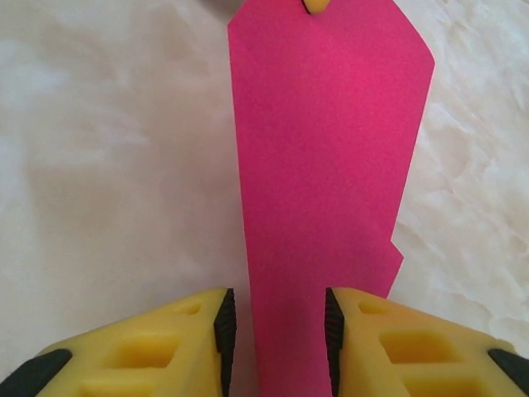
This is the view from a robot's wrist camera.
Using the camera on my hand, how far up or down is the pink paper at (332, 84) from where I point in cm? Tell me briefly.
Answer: Offset is 3.6cm up.
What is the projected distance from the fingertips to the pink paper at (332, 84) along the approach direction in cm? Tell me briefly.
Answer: About 5.9cm along the axis.
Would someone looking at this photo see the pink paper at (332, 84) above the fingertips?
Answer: Yes.
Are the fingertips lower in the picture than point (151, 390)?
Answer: No.
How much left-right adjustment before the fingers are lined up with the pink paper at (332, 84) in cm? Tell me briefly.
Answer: About 1.7cm to the right, I think.
